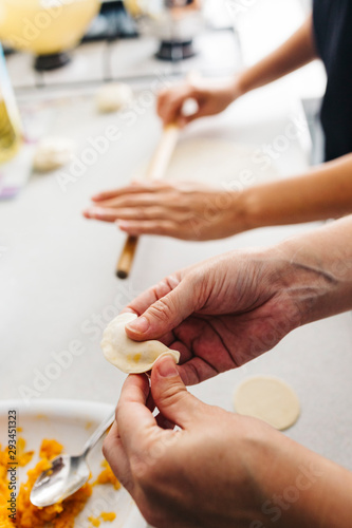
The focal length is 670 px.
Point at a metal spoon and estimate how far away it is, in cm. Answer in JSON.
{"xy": [66, 472], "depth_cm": 56.0}
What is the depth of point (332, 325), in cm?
68.9
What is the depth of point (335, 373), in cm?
64.6
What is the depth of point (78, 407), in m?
0.580
